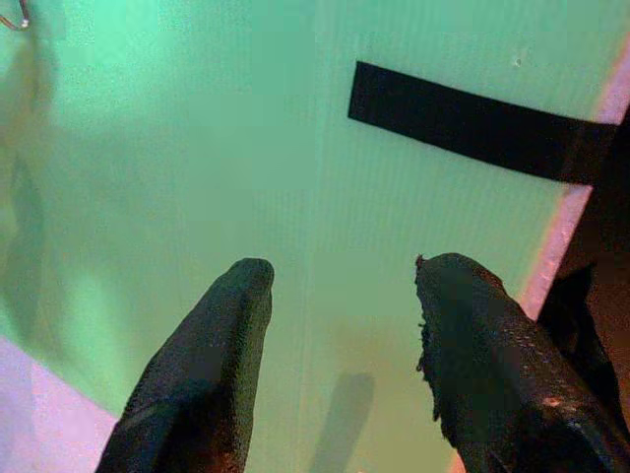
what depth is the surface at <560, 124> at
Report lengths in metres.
0.109 m.

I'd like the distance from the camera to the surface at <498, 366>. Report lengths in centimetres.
The camera is 6.4 cm from the surface at <498, 366>.

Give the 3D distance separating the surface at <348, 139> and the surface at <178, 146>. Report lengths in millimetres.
Estimated: 82 mm.

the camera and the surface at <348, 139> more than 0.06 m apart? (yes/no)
Yes.

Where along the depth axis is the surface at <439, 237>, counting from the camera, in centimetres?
The depth is 13.8 cm.

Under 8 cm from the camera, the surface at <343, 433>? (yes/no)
No.

